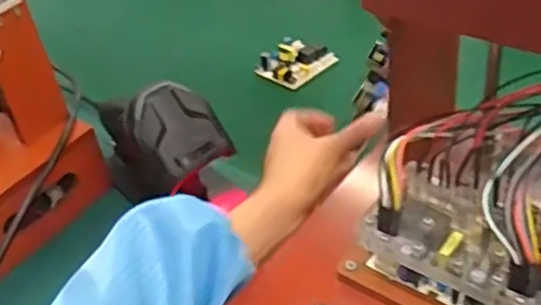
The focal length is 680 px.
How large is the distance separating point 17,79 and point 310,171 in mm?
266

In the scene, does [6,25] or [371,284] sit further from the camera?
[6,25]

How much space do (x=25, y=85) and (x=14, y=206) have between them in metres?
0.105

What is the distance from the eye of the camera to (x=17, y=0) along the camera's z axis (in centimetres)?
54.8

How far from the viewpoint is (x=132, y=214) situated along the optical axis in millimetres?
454

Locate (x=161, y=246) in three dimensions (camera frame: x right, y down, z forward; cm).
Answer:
(-6.9, 5.9, 42.8)

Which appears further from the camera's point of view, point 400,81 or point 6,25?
point 6,25

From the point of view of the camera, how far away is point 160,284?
41.7cm

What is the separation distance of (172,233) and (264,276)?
0.217 ft

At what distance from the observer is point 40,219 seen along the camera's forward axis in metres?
0.617

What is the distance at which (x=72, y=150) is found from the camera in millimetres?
610

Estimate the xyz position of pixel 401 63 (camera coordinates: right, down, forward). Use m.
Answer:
(0.079, -0.053, 0.408)

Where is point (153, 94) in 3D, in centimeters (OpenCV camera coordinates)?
(-9.5, -4.7, 55.1)

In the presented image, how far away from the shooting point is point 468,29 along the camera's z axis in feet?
1.256

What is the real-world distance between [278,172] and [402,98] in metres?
0.119

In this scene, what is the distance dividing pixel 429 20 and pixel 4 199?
1.225ft

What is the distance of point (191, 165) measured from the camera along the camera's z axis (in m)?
0.550

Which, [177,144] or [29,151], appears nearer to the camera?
[177,144]

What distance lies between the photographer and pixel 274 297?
425 mm

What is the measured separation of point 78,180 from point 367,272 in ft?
1.044

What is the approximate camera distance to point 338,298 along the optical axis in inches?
16.45

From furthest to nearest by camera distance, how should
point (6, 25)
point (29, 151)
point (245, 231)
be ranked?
point (29, 151), point (6, 25), point (245, 231)

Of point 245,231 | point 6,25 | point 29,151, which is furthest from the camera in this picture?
point 29,151
